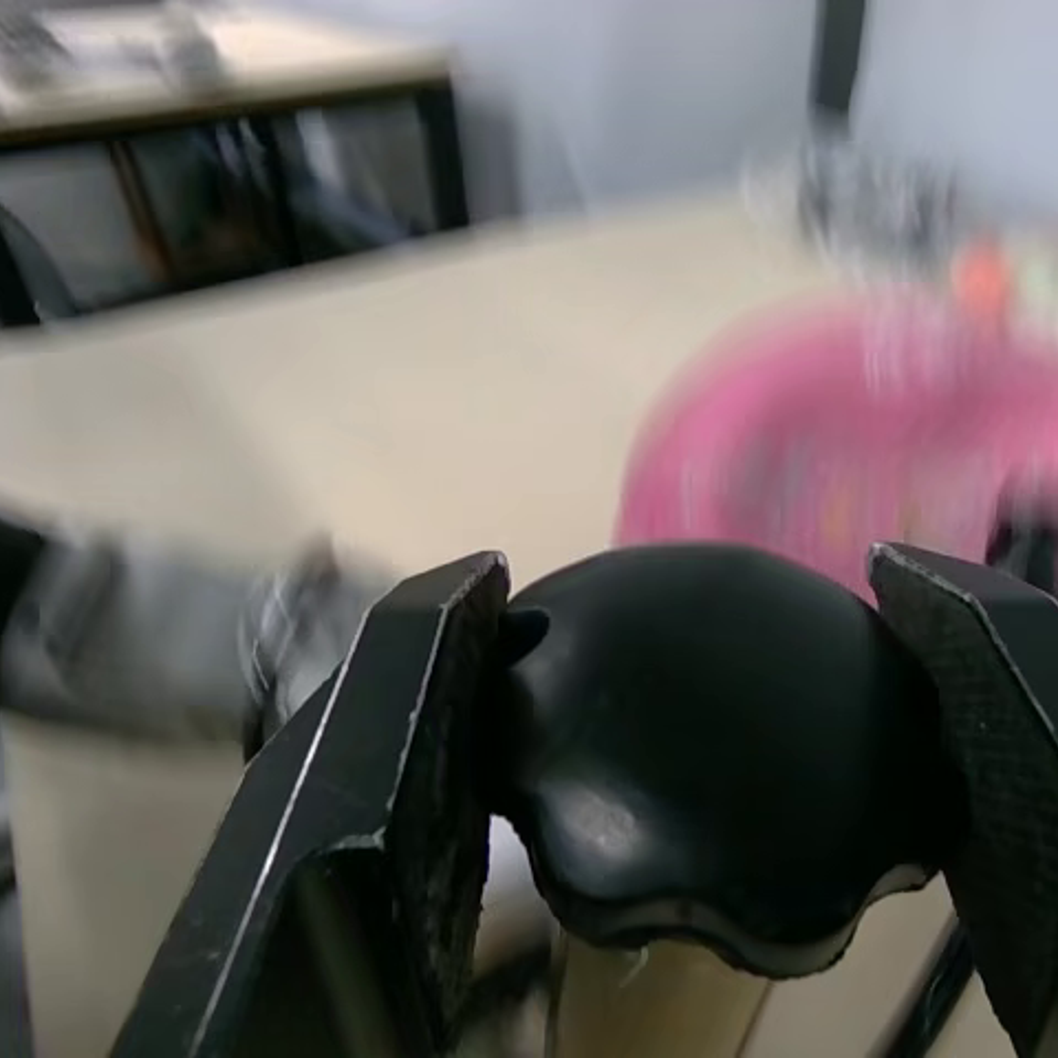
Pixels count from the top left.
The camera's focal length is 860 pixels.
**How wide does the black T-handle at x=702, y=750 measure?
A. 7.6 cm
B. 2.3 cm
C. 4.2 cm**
C

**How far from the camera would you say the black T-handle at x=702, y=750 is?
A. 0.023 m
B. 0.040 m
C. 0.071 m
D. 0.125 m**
C

